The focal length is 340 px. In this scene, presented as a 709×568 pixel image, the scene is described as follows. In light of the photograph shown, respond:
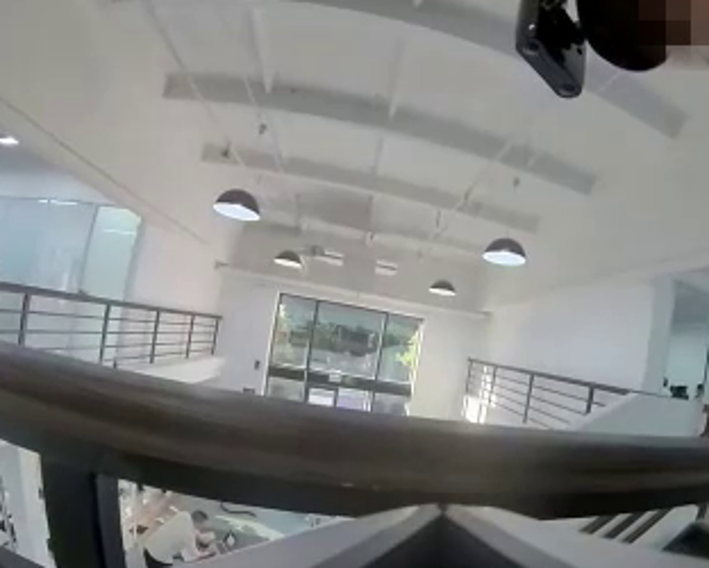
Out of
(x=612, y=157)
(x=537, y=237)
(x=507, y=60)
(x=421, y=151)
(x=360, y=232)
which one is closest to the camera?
(x=507, y=60)

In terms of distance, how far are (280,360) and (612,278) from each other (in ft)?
20.68

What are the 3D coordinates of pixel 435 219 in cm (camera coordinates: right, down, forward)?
(129.7, -109.8, 564.6)

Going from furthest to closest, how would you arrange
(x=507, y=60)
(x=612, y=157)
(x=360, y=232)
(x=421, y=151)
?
(x=360, y=232) > (x=421, y=151) > (x=612, y=157) > (x=507, y=60)

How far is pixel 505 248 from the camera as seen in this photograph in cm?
335.0

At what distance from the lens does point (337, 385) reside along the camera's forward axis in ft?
23.74

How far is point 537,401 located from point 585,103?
3722 millimetres

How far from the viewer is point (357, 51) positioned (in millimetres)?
2985

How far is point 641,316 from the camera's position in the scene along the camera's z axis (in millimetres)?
2606

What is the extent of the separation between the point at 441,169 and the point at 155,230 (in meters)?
4.01

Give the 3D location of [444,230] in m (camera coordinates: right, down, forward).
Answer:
(1.492, -0.940, 5.787)

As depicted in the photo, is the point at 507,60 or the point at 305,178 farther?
the point at 305,178

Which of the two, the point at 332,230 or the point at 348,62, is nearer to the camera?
the point at 348,62

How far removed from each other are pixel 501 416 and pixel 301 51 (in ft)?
18.64

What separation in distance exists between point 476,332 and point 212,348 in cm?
559.2

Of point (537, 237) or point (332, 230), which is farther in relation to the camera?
point (332, 230)

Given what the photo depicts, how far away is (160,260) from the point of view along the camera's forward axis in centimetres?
515.0

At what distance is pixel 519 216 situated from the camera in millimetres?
4835

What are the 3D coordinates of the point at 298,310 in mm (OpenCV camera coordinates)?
(-1179, 537, 7437)

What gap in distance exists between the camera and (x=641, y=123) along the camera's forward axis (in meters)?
2.49

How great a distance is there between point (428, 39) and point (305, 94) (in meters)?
1.65

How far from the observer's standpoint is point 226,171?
547.2 centimetres

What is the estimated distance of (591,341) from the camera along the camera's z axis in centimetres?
333.2
